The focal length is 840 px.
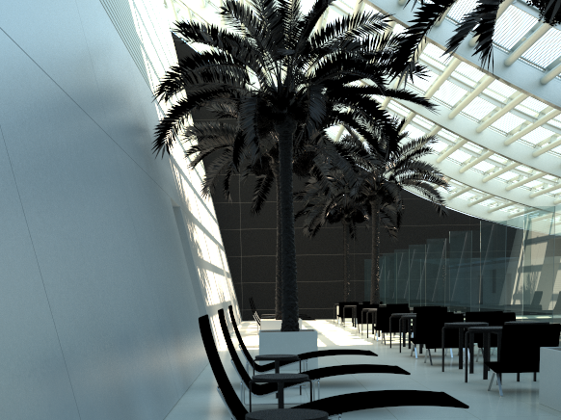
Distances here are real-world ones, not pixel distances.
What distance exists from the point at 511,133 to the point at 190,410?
20221mm

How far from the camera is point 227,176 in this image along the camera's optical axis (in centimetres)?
2190

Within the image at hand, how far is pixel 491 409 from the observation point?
8.99m

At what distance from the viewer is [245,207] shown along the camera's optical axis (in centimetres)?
3962

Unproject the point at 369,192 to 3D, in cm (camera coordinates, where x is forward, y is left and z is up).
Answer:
(2819, -289, 53)

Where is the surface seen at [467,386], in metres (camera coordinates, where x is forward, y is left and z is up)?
(11.19, -2.54, -2.36)

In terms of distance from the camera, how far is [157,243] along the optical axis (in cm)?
1250

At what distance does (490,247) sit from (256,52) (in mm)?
5970

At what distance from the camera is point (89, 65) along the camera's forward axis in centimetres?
1033

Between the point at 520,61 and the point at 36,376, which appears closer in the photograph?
the point at 36,376

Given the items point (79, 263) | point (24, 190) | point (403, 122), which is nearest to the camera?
point (24, 190)

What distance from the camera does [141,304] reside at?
928 cm

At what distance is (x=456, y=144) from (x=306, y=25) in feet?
53.5

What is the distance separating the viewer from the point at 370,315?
2629cm

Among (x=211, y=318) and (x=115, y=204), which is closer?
(x=115, y=204)

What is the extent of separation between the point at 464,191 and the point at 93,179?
29.4 metres

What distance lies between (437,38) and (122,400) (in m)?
16.2

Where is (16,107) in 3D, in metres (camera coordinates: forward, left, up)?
(6.07, 1.83, 0.69)

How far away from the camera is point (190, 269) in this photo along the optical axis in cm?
1858

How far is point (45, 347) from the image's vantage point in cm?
500

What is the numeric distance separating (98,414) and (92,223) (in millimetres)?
2294

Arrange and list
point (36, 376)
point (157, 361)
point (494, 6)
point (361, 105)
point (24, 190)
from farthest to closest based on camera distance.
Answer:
point (361, 105) → point (157, 361) → point (494, 6) → point (24, 190) → point (36, 376)
